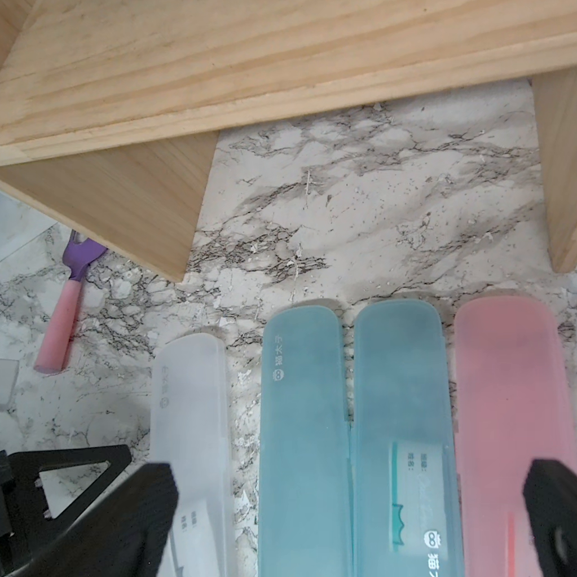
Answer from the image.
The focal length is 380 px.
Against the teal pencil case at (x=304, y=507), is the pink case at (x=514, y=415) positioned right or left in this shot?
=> right
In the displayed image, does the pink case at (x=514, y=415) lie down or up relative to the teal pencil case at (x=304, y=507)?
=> up
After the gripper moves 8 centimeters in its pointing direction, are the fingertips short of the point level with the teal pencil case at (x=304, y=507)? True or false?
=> true
